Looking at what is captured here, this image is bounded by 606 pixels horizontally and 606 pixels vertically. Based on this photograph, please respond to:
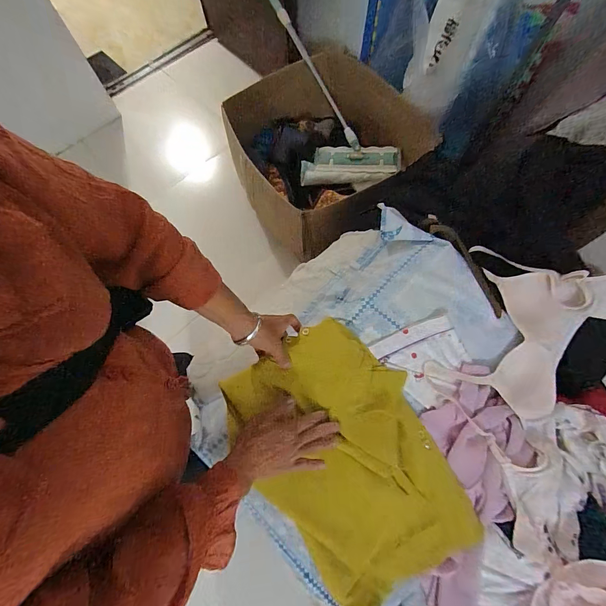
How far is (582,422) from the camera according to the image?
1.967 feet

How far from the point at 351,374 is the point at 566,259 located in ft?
1.453

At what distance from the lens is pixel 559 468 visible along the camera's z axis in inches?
22.56

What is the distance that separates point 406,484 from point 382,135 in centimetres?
126.8

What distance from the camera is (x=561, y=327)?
1.978ft

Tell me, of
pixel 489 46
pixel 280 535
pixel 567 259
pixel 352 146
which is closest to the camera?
pixel 280 535

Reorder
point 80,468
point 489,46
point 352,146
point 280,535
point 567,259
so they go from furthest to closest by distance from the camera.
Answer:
point 352,146 > point 489,46 > point 567,259 > point 280,535 > point 80,468

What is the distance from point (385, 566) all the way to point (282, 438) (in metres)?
0.268

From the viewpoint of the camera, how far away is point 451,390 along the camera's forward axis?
572mm

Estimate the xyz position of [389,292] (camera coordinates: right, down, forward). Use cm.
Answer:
(15.5, -2.1, 58.4)

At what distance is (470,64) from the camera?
99.2cm

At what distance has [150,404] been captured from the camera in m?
0.338

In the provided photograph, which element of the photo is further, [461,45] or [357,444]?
[461,45]

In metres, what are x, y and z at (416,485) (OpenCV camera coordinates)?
(0.176, 0.281, 0.535)

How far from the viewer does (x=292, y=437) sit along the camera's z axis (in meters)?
0.464

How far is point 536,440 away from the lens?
0.593m

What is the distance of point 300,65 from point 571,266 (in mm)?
1148

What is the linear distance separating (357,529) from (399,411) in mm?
182

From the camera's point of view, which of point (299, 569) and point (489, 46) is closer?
point (299, 569)

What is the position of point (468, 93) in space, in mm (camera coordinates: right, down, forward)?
(563, -718, 1058)

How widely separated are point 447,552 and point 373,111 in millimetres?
1384

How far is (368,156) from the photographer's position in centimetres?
123.6

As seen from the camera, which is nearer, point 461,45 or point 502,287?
point 502,287
